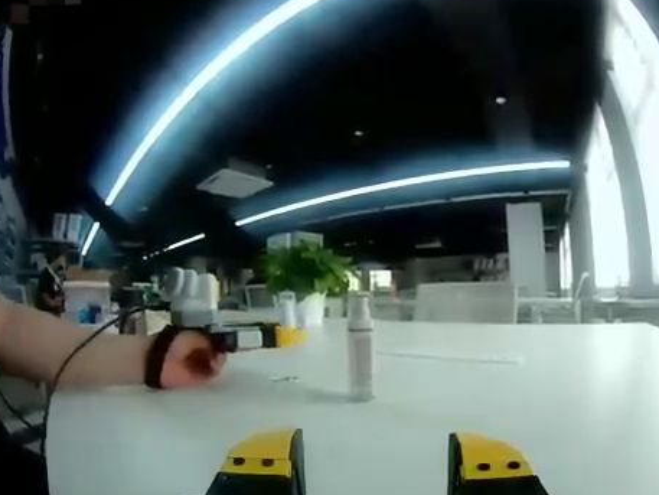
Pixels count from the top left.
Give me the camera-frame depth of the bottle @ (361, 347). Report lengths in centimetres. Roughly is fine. 32 cm
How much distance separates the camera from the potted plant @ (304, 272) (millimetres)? 1056 mm
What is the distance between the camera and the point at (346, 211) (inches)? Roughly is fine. 207 in
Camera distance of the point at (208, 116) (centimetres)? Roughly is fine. 300 cm
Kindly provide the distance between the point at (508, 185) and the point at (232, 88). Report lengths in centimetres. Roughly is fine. 410 cm
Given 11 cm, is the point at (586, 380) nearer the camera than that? No
